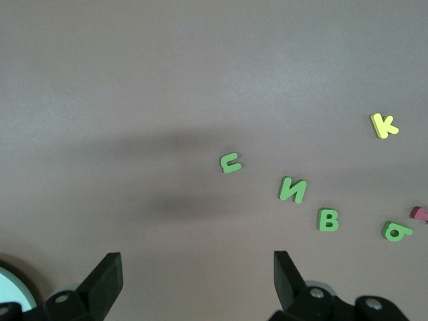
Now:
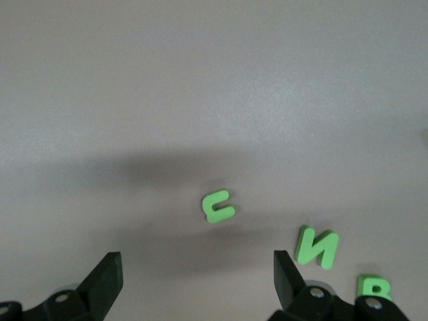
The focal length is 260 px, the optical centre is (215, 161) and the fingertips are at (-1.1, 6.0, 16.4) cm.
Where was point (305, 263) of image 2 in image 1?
[284, 199]
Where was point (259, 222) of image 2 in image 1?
[257, 173]
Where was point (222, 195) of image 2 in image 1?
[233, 156]
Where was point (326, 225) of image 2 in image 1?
[300, 176]
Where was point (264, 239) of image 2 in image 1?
[259, 184]
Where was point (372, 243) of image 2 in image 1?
[328, 188]
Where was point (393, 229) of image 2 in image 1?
[343, 179]
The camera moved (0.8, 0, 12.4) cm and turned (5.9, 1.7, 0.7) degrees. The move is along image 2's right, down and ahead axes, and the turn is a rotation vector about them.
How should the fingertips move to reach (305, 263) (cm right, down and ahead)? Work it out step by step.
Same point in image 1: (284, 199)
Lens distortion: small
Without the rotation = (284, 199) rotated by (-5.9, -1.7, -0.7) degrees = (278, 226)
Disparity in y = 226 - 263 = -37 px
Pixels from centre = 226 - 161 = 65 px
Depth = (focal length * move down - pixels from centre * move ahead) / disparity = (260 * 0 - 65 * 12.4) / (-37) = (0 - 806) / (-37) = -806 / (-37) = 21.8 cm
Right of the camera = (x - centre x) * depth / focal length = (305 - 215) * 21.8 / 260 = 7.5 cm
Down from the camera = (y - centre y) * depth / focal length = (263 - 161) * 21.8 / 260 = 8.6 cm
Offset = (right, down, depth) - fingertips = (7.5, 8.6, 21.8) - (-1.1, 6.0, 16.4) = (8.6, 2.6, 5.4) cm
Is that point where the fingertips would close? no
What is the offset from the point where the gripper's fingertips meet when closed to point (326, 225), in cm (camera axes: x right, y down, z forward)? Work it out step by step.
Same point in image 1: (300, 176)
Lens distortion: small
Without the rotation = (300, 176) rotated by (-5.9, -1.7, -0.7) degrees = (293, 202)
Disparity in x = 293 - 326 = -33 px
Pixels from centre = 293 - 215 = 78 px
Depth = (focal length * move right - pixels from centre * move ahead) / disparity = (260 * 0.8 - 78 * 12.4) / (-33) = (208 - 967.2) / (-33) = -759.2 / (-33) = 23.0 cm
Right of the camera = (x - centre x) * depth / focal length = (326 - 215) * 23.0 / 260 = 9.8 cm
Down from the camera = (y - centre y) * depth / focal length = (225 - 161) * 23.0 / 260 = 5.7 cm
Offset = (right, down, depth) - fingertips = (9.8, 5.7, 23.0) - (-1.1, 6.0, 16.4) = (10.9, -0.3, 6.6) cm
Is that point where the fingertips would close? no
